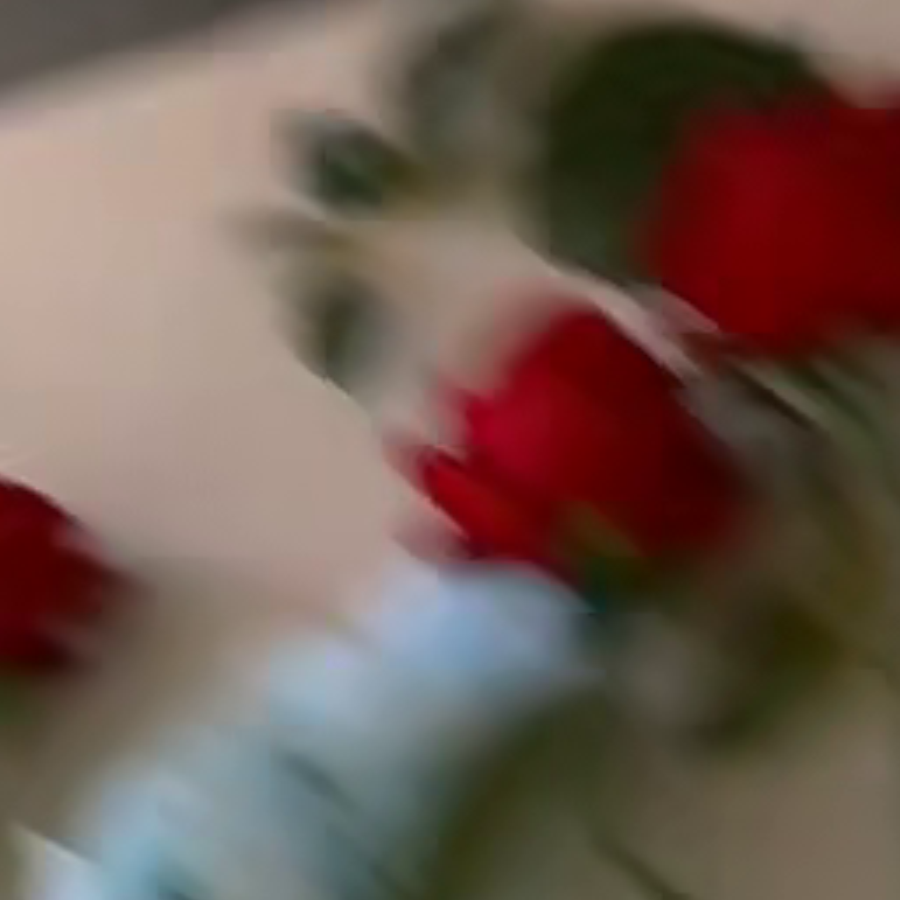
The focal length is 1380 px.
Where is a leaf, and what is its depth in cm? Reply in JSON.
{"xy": [607, 134], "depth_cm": 40.7}
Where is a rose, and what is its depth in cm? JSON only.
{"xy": [572, 446], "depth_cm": 32.8}
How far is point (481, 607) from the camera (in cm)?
31.6
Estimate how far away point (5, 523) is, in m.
0.41
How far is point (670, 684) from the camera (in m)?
0.36
